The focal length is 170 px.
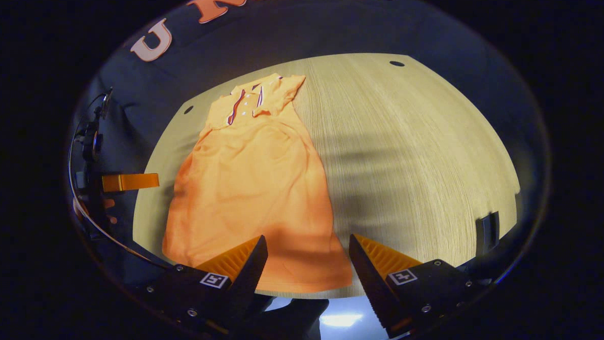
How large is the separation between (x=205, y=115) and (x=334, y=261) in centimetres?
55.7

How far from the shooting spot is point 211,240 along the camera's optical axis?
0.21 meters

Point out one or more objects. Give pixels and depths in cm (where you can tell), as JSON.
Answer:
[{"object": "shirt", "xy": [251, 188], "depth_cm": 24.7}, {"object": "black block", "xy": [487, 233]}, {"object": "table", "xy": [408, 152], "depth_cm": 21.9}]

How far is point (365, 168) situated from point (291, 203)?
0.397ft

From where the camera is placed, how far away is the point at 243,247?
0.12 metres

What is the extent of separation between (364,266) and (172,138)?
674 millimetres

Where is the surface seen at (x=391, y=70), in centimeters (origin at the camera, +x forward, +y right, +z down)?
(34.5, 26.8, -34.0)

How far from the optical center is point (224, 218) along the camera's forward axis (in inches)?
9.06

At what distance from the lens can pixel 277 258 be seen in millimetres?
184

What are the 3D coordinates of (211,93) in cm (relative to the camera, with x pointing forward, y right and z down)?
(56.1, -39.6, -38.3)

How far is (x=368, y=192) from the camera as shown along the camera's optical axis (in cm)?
20.8

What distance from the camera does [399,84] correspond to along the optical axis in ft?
1.00

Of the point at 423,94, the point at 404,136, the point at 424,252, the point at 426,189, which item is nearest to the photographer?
the point at 424,252

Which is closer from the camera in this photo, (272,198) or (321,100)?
(272,198)

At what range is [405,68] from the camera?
34.1 cm

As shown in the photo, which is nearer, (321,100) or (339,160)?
(339,160)

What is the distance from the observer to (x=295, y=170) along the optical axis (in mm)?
244

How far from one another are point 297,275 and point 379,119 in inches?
12.35
